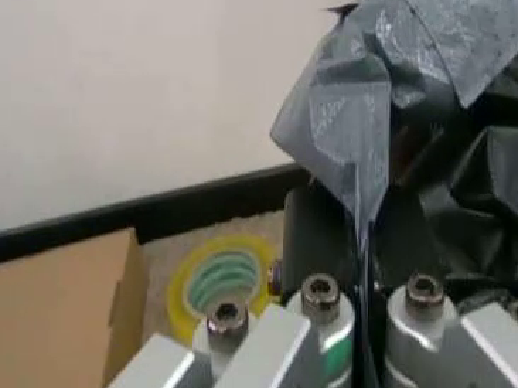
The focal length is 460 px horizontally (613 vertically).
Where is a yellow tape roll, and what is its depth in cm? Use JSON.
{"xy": [228, 264], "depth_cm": 51.5}
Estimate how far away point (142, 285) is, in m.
0.543
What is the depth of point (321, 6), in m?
0.526
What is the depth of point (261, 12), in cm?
52.2
